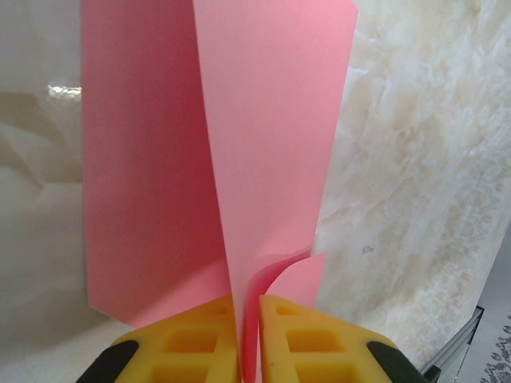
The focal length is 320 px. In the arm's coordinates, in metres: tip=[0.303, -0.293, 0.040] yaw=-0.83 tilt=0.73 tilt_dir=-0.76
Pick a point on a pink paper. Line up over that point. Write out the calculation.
Pink paper: pixel (156, 263)
Going straight down, the gripper lands at: (210, 273)
Gap right in the picture ≈ -0.018 m
Gap up in the picture ≈ 0.012 m
Picture right, in the arm's axes = (cos(yaw), sin(yaw)) = (cos(-0.83), sin(-0.83)) = (0.675, -0.738)
Picture up, in the arm's axes = (-sin(yaw), cos(yaw)) = (0.738, 0.675)
Move = gap right * picture right + gap up * picture up = -0.018 * (0.675, -0.738) + 0.012 * (0.738, 0.675) = (-0.003, 0.021) m
Target = tip + move = (0.303, -0.293) + (-0.003, 0.021) = (0.300, -0.272) m
Length of the move = sqrt((-0.003)^2 + 0.021^2) = 0.021 m
Lined up before the move (within 0.02 m)? 0.021 >= 0.02, so no
